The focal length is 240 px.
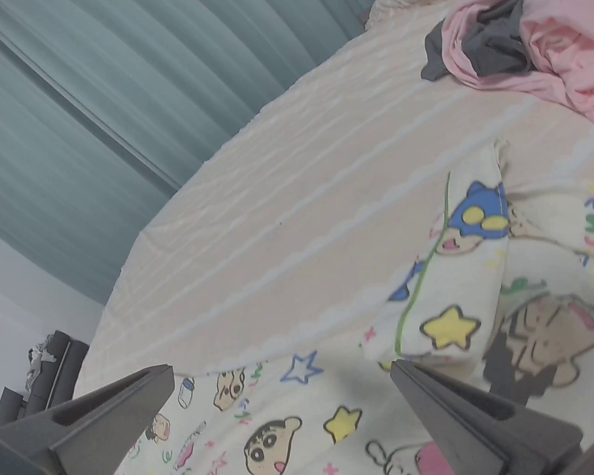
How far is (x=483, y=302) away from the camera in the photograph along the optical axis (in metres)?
0.10

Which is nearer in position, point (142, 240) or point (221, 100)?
point (142, 240)

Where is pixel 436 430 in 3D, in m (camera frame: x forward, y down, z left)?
(0.054, 0.057, -0.043)

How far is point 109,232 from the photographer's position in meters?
1.35

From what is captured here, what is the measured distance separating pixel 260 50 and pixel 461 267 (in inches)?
49.96

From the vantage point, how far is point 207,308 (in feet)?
0.92

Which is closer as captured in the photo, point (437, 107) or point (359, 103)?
point (437, 107)

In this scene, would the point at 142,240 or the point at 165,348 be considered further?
the point at 142,240

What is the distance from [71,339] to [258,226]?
232.1cm

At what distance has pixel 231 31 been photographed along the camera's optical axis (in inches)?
35.01

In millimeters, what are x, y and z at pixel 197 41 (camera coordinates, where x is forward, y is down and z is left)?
(884, -931, 446)

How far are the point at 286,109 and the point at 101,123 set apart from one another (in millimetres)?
1119

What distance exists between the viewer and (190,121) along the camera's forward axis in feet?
3.62

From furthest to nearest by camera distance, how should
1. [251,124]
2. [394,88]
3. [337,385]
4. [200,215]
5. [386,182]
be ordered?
1. [251,124]
2. [200,215]
3. [394,88]
4. [386,182]
5. [337,385]

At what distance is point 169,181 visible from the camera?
1.27 metres

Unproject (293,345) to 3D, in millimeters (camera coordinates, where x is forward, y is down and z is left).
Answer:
(171, 81, 2)

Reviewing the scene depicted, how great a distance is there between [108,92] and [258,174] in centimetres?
118.9

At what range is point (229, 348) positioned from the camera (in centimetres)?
21.2

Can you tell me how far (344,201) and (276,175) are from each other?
0.18 metres

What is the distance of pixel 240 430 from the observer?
140mm

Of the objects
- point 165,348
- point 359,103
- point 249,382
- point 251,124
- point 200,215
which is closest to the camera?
point 249,382

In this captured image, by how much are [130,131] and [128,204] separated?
17.96 inches

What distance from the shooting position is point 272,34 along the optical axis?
933mm
